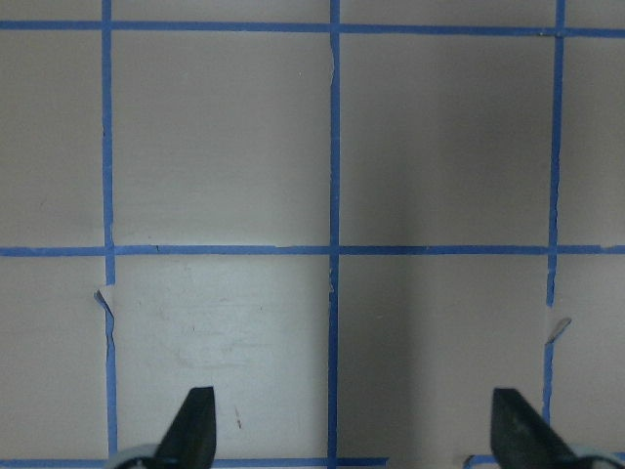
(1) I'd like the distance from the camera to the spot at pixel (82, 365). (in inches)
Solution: about 19.3 inches
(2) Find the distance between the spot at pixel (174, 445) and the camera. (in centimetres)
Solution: about 11.2 centimetres
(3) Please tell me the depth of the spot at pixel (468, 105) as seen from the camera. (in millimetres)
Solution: about 489 millimetres
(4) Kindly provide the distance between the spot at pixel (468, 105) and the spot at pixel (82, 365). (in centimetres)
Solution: about 50.6 centimetres
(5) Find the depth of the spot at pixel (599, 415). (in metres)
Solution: about 0.512 metres
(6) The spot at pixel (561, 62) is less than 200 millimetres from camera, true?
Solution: no
